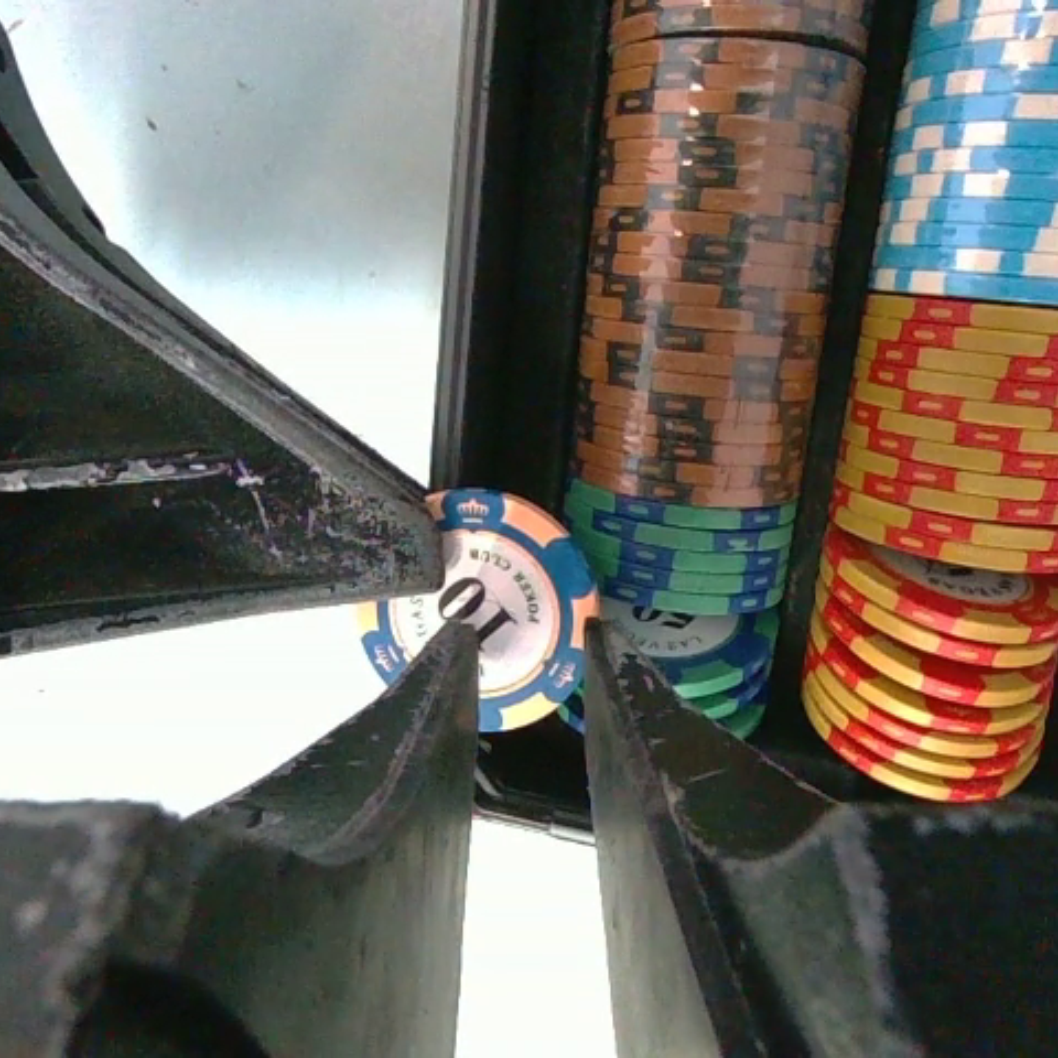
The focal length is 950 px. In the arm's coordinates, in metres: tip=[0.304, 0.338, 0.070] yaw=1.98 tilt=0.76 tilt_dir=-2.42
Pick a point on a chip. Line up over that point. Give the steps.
Chip: at (521, 585)
Spot straight below the gripper: (529, 641)
Gap right in the image ≈ -0.001 m
Gap up in the image ≈ 0.009 m
Image right, in the arm's axes = (cos(yaw), sin(yaw)) = (cos(1.98), sin(1.98)) = (-0.398, 0.917)
Image up, in the arm's axes = (-sin(yaw), cos(yaw)) = (-0.917, -0.398)
Move = gap right * image right + gap up * image up = -0.001 * (-0.398, 0.917) + 0.009 * (-0.917, -0.398) = (-0.008, -0.004) m
Goal = tip + move = (0.304, 0.338) + (-0.008, -0.004) = (0.296, 0.334) m
Distance to move = sqrt((-0.008)^2 + (-0.004)^2) = 0.009 m
Already lined up (within 0.02 m)? 0.009 < 0.02, so yes
